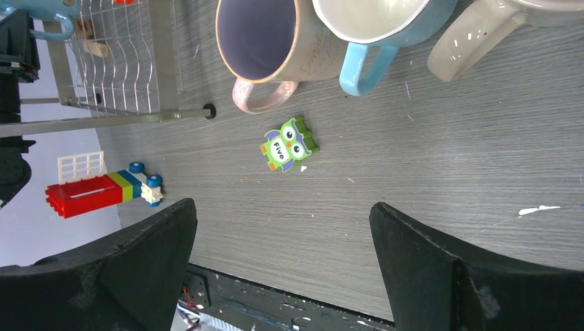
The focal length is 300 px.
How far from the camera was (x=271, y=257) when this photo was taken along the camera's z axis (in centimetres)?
45.5

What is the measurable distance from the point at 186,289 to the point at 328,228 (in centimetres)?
39.8

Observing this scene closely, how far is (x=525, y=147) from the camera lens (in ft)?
0.793

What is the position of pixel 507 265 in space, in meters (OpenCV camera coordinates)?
(0.051, 0.022, 0.068)

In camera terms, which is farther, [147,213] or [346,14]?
[147,213]

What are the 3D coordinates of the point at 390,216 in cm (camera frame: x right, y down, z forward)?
(4.2, 1.9, 12.1)

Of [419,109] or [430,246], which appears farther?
[419,109]

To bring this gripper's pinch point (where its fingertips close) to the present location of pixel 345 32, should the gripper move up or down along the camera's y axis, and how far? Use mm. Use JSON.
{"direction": "up", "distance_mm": 108}

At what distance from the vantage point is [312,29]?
0.713 ft

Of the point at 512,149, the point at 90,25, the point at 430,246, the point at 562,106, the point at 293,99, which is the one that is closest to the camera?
the point at 430,246

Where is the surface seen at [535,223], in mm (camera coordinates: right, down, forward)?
(210, 46, 250)

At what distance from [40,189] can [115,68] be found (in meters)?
0.360

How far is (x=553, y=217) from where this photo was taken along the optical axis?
0.242 m

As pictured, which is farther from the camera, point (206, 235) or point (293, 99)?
point (206, 235)

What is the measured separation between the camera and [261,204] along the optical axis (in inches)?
17.32

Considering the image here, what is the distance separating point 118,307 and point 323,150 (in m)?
0.295

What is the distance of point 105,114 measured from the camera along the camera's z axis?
66.3 cm

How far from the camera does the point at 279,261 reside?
1.464 ft

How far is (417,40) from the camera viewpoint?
0.233 meters

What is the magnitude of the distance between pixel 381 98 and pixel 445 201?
11.8 cm

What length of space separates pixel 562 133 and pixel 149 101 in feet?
1.885

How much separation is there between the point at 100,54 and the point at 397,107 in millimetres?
590

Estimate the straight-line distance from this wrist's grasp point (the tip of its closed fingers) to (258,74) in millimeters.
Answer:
143

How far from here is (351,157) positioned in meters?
0.336

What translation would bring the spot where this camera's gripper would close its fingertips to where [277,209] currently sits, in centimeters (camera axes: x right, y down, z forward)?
(-1.3, 3.9, 27.4)

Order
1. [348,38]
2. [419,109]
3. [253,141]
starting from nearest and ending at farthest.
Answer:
[348,38] < [419,109] < [253,141]

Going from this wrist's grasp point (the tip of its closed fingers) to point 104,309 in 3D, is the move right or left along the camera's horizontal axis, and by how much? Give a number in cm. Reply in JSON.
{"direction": "left", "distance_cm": 4.3}
